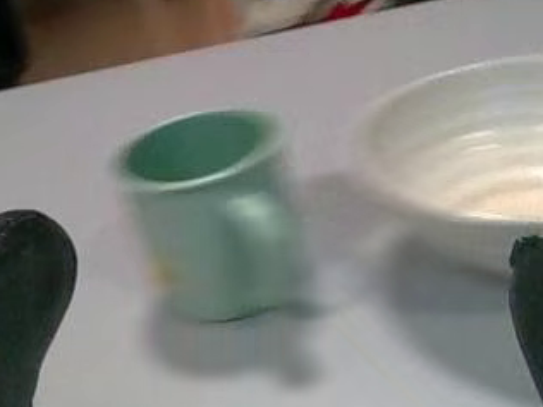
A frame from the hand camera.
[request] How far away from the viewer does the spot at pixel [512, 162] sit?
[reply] Looks like 388 mm.
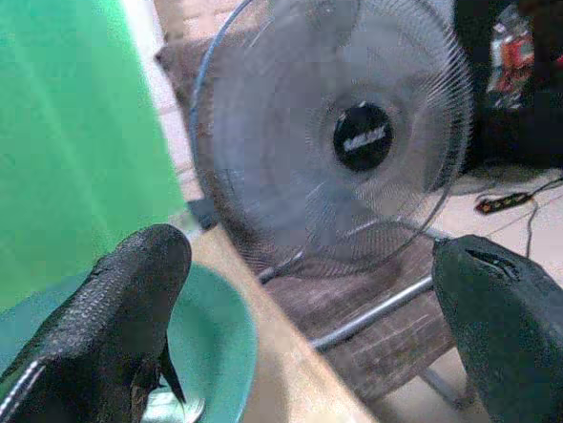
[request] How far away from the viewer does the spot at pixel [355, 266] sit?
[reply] Looks like 674 mm.
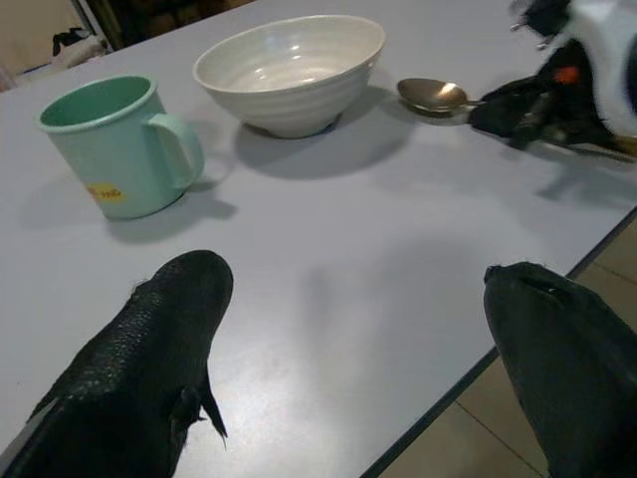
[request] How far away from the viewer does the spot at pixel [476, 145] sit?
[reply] Looks like 308 mm.
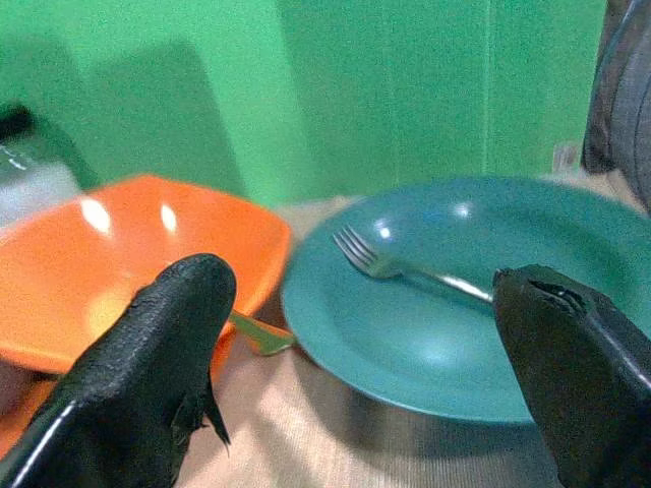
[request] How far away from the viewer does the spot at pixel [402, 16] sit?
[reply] Looks like 326 mm.
